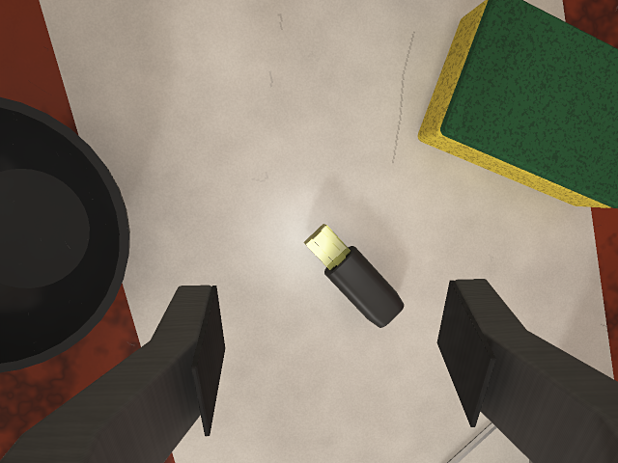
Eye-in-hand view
* **sensor-to-bowl seen at [54, 237] distance:** 16.1 cm.
* **depth reading for the sponge seen at [530, 102]:** 16.1 cm.
* **camera-to-plug seen at [355, 277] distance:** 17.3 cm.
* **camera depth of the surface at [230, 286]:** 17.8 cm.
